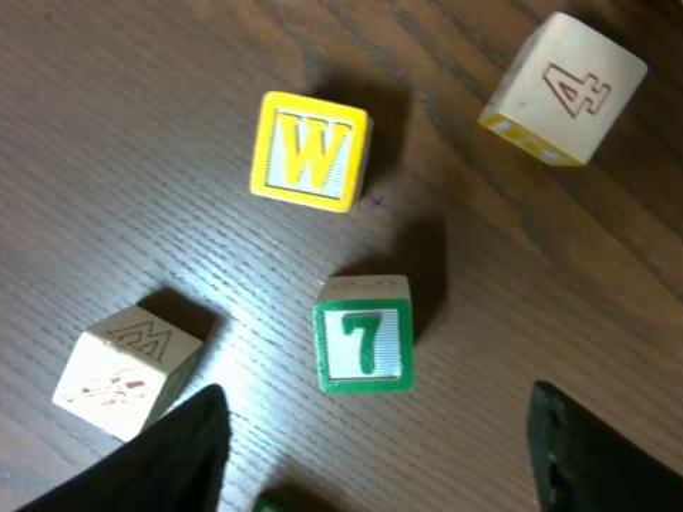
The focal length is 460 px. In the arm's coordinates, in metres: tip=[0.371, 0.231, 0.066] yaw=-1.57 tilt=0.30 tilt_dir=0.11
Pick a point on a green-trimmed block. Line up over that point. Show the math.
Green-trimmed block: pixel (363, 307)
Where the gripper would land: (375, 355)
Gap right in the image: about -0.004 m
Gap up in the image: about 0.014 m
Image right, in the arm's axes = (cos(yaw), sin(yaw)) = (cos(-1.57), sin(-1.57)) = (0.001, -1.000)
Image up, in the arm's axes = (-sin(yaw), cos(yaw)) = (1.000, 0.001)
Move = gap right * image right + gap up * image up = -0.004 * (0.001, -1.000) + 0.014 * (1.000, 0.001) = (0.014, 0.004) m
Goal = tip + move = (0.371, 0.231) + (0.014, 0.004) = (0.385, 0.235) m
Distance to move = sqrt(0.014^2 + 0.004^2) = 0.015 m
Already lined up (within 0.02 m)? 0.015 < 0.02, so yes
